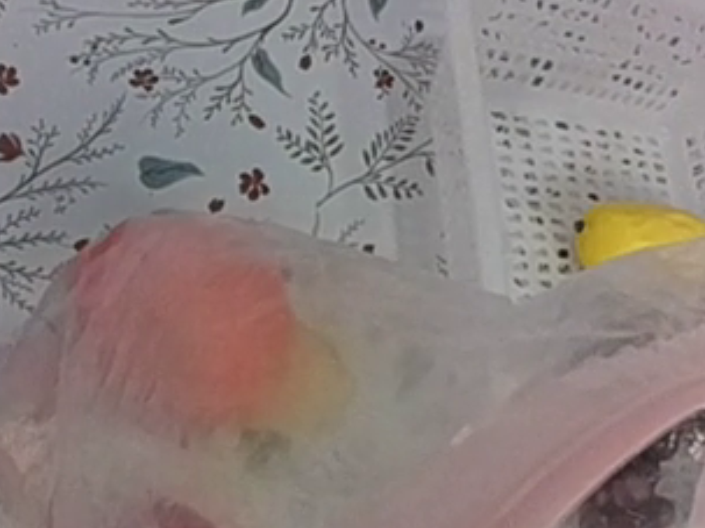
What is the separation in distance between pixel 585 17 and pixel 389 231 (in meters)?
0.167

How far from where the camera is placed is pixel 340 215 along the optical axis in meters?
0.419

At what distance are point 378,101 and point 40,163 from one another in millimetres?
191

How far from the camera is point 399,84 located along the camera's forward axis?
0.457 meters

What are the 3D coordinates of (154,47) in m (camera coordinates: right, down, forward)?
(-0.105, -0.117, 0.408)

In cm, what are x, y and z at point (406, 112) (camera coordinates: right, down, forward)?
(3.1, -8.7, 45.3)

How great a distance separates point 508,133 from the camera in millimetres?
472

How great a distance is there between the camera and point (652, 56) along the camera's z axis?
0.461 m

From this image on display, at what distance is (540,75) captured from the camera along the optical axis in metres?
0.466

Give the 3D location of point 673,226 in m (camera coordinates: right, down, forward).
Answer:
(0.181, -0.022, 0.424)

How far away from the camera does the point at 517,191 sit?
46.1 centimetres

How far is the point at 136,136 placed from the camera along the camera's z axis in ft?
1.278

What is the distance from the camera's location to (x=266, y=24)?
43.8 cm

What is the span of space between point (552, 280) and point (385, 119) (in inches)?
5.23

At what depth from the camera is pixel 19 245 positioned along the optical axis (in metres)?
0.353

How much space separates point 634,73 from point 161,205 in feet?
0.994

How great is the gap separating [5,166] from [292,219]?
0.148 meters
